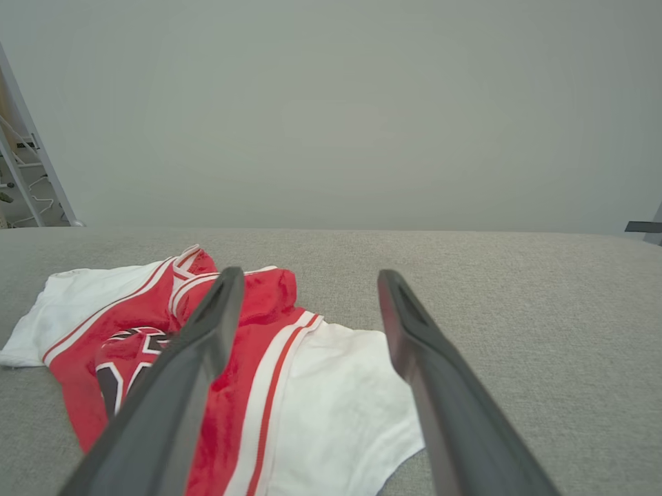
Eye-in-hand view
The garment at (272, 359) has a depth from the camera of 19.4 centimeters.
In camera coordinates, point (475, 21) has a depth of 46.8 centimeters.
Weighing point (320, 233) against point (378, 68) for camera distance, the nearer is point (320, 233).
